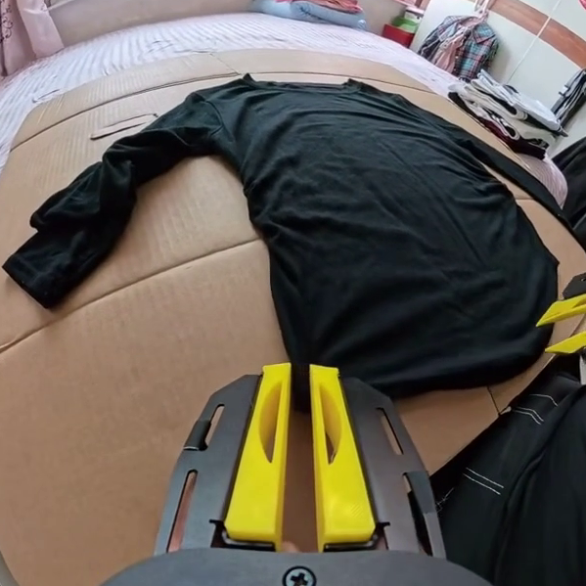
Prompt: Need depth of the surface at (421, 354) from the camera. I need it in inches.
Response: 11.0

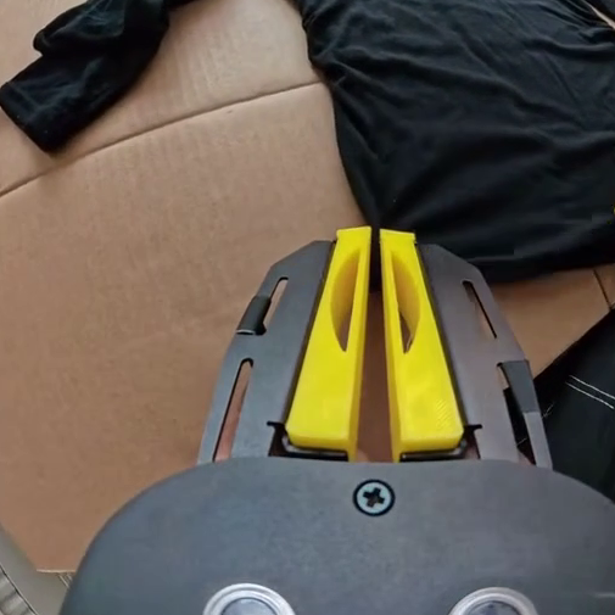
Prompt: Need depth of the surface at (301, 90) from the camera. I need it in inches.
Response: 10.0

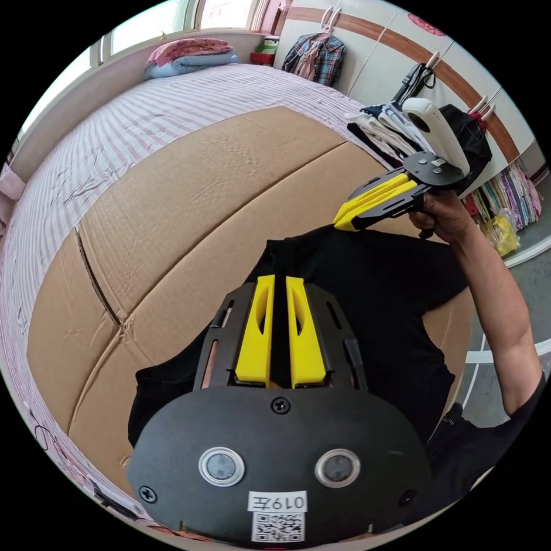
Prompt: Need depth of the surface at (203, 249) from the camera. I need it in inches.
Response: 9.8

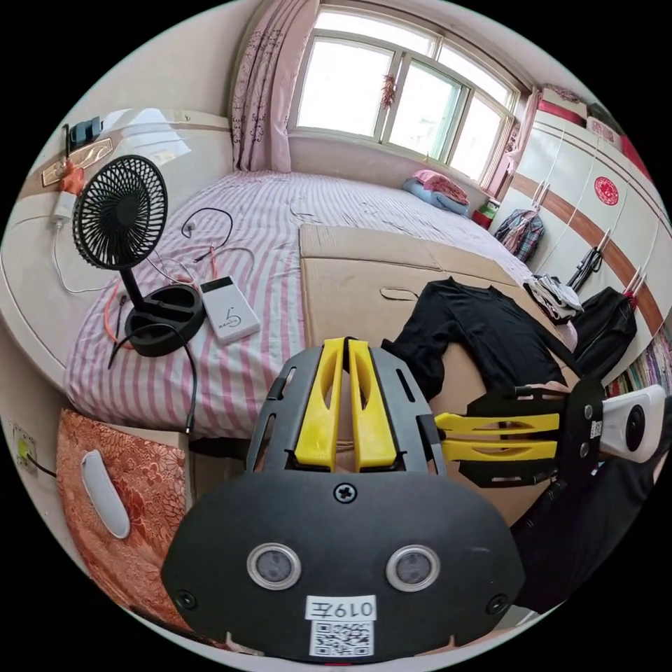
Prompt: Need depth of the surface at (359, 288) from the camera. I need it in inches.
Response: 22.6

